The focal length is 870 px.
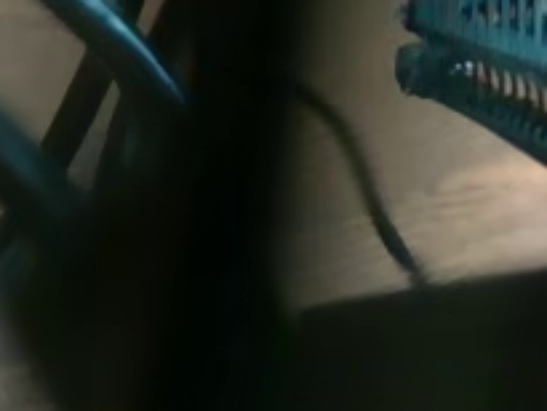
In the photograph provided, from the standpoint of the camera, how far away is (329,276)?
2.172ft

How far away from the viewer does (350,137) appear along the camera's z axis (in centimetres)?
75.3

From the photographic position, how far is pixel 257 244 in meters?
0.630

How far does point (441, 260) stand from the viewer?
29.80 inches

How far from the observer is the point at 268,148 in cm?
68.3

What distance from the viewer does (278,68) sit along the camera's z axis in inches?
29.06

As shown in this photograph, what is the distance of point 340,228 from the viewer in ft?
2.276

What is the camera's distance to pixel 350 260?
2.246ft

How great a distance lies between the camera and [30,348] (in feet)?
1.563
